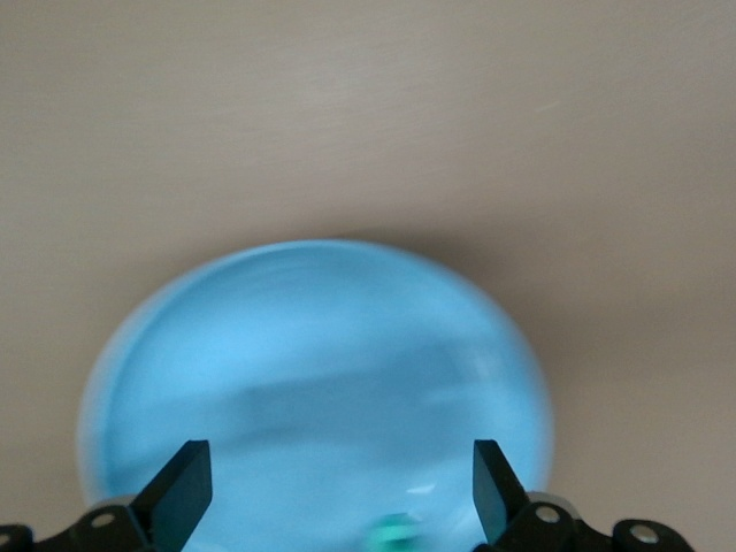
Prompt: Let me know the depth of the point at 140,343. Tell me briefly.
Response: Approximately 18.1 cm.

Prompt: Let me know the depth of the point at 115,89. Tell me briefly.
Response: Approximately 18.1 cm.

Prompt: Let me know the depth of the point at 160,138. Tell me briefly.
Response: Approximately 18.6 cm.

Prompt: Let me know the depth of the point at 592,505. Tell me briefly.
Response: Approximately 23.9 cm.

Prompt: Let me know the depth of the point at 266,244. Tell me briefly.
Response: Approximately 19.9 cm.

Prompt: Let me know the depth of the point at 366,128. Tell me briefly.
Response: Approximately 19.1 cm.

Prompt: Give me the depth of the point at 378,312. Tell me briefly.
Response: Roughly 20.2 cm from the viewpoint.

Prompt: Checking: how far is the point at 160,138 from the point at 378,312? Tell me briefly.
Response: 11.9 cm or so.

